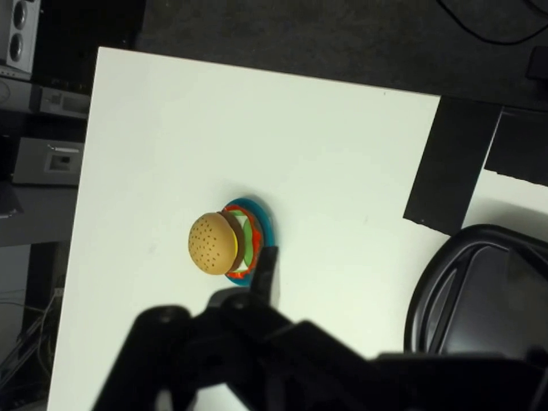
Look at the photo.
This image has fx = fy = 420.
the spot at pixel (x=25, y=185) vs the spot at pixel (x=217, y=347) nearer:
the spot at pixel (x=217, y=347)
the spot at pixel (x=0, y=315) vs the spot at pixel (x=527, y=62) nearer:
the spot at pixel (x=527, y=62)
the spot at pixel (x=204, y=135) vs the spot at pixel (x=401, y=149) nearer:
the spot at pixel (x=401, y=149)
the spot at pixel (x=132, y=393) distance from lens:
3.4 inches
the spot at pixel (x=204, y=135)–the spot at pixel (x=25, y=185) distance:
74.8 inches
